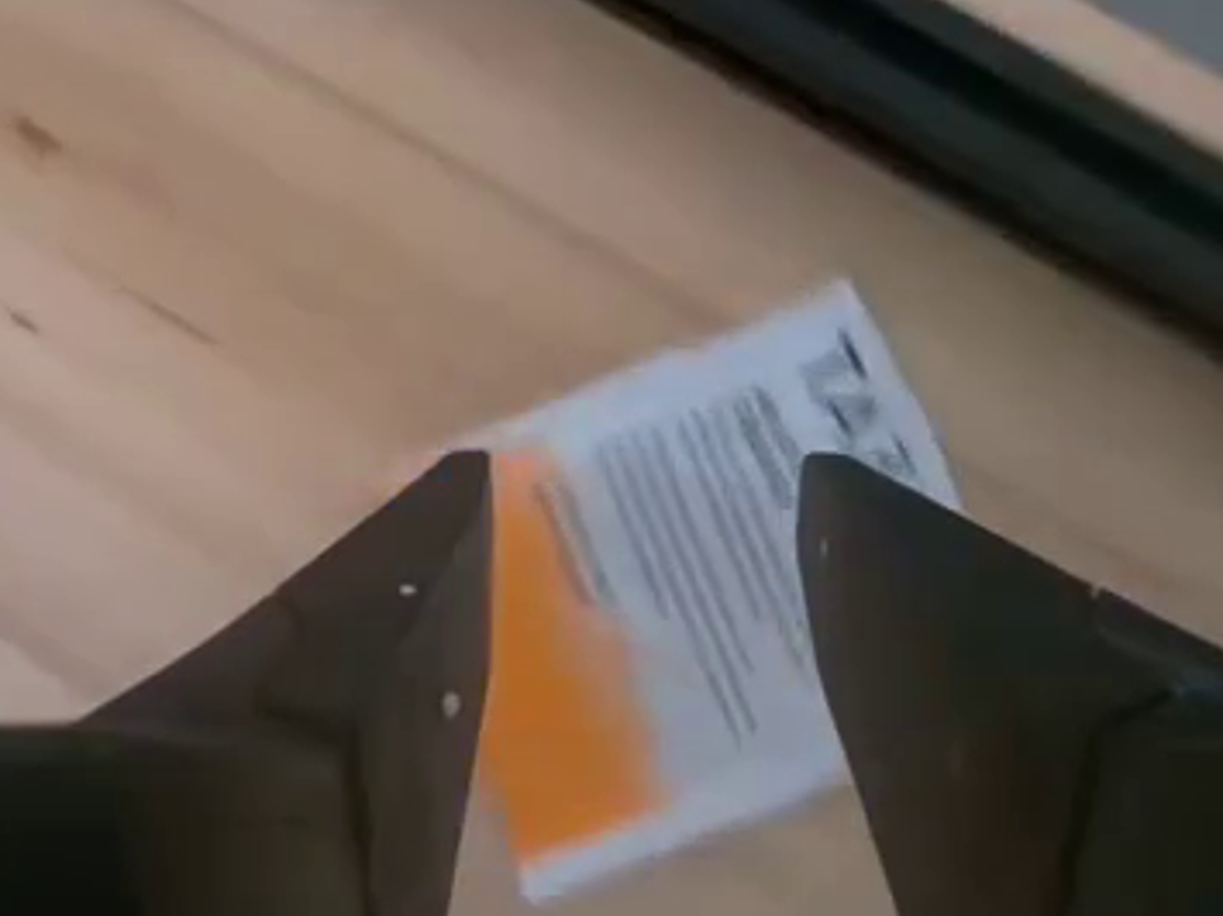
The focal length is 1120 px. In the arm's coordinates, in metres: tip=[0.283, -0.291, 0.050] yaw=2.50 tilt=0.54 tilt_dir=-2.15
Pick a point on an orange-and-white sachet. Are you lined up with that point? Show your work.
Orange-and-white sachet: pixel (666, 587)
Spot straight below the gripper: (640, 503)
Offset right in the image ≈ 0.004 m
Offset up in the image ≈ -0.012 m
Image right, in the arm's axes = (cos(yaw), sin(yaw)) = (cos(2.50), sin(2.50)) = (-0.801, 0.598)
Image up, in the arm's axes = (-sin(yaw), cos(yaw)) = (-0.598, -0.801)
Move = offset right × image right + offset up × image up = 0.004 × (-0.801, 0.598) + (-0.012) × (-0.598, -0.801) = (0.004, 0.012) m
Target = tip + move = (0.283, -0.291) + (0.004, 0.012) = (0.287, -0.279) m
Length of the move = √(0.004² + 0.012²) = 0.013 m
Lined up (within 0.02 m)? 0.013 < 0.02, so yes
